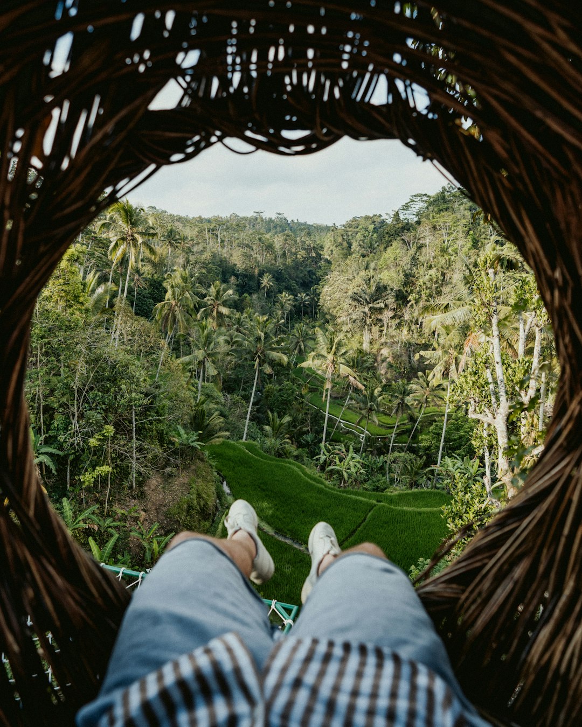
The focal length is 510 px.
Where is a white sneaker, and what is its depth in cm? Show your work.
Position in the image: (250, 526)
Edges: (234, 501), (267, 580)
Size in the image = √((267 - 234)² + (580 - 501)²) = 86 px
Real size ≈ 22.0 cm
Depth = focal length · real size / size in the image = 510 · 22.0 / 86 = 130.5 cm
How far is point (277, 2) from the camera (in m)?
0.861
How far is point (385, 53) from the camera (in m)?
0.864
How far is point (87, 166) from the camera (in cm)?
88.3
